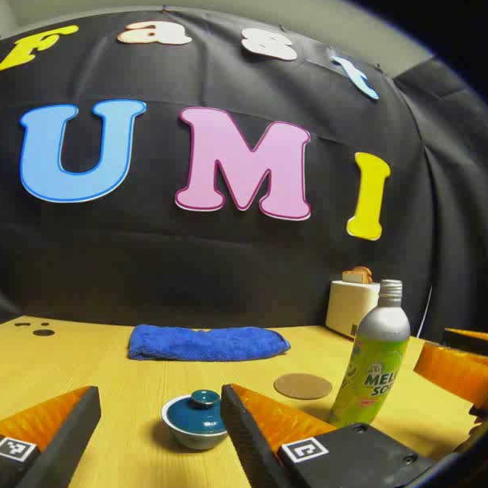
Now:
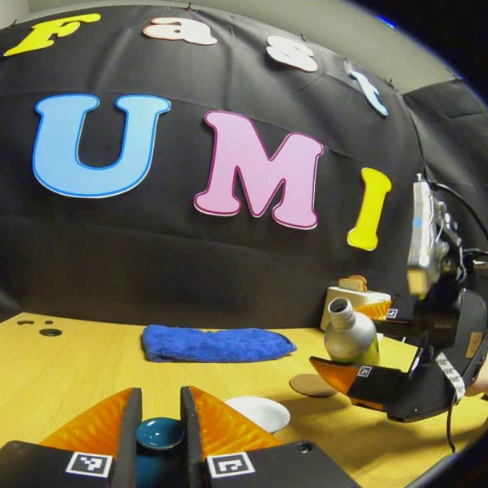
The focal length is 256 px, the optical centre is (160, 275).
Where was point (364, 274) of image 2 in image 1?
[369, 265]
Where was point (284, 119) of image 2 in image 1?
[264, 109]
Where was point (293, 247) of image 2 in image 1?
[286, 240]
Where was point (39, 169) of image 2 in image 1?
[26, 178]
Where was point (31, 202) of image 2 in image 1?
[22, 209]
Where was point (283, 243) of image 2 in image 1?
[274, 236]
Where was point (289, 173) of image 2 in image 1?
[274, 163]
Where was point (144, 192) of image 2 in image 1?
[126, 193]
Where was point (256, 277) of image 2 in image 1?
[248, 273]
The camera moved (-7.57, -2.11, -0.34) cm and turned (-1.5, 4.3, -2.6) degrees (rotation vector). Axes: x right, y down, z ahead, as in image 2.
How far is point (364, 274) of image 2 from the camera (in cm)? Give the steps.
Same point in image 1: (369, 265)
Lens distortion: too large to triangulate
Depth by eye ≈ 65.3 cm
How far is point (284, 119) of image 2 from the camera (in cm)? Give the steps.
Same point in image 1: (264, 109)
Lens distortion: too large to triangulate
Depth by eye ≈ 54.2 cm
